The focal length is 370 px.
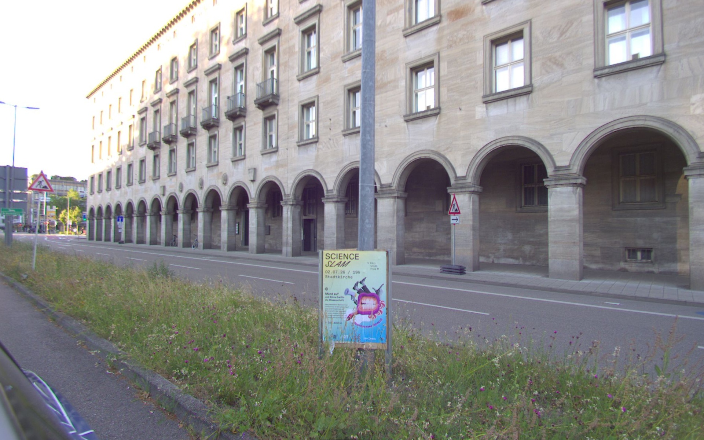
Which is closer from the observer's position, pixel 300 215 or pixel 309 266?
pixel 309 266

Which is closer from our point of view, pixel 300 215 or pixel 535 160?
pixel 535 160

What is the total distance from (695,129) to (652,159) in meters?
3.91

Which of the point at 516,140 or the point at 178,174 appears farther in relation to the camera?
the point at 178,174

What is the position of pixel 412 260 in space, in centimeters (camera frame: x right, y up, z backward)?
(344, -214, -1902)

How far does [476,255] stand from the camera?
1448 centimetres

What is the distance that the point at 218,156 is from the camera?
27.6 meters

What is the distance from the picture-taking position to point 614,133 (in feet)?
38.6

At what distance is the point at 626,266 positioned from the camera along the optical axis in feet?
45.5

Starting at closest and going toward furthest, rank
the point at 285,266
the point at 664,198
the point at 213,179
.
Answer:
1. the point at 664,198
2. the point at 285,266
3. the point at 213,179

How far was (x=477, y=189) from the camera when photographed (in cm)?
1456

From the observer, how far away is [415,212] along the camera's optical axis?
20.0 meters

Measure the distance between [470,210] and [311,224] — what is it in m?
14.2

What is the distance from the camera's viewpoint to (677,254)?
1293 centimetres

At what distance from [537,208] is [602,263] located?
3184 mm

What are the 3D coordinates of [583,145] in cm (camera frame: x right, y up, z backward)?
(773, 233, -1195)

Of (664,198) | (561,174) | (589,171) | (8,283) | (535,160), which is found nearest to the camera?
(8,283)

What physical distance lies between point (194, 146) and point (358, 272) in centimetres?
2107

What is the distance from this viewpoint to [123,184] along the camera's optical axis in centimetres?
4164

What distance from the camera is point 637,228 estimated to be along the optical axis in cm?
1367

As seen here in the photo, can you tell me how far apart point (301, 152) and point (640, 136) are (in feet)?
51.2

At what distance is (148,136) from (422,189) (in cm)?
2895

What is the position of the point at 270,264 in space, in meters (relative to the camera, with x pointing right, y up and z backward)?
(-4.02, -2.35, -19.24)
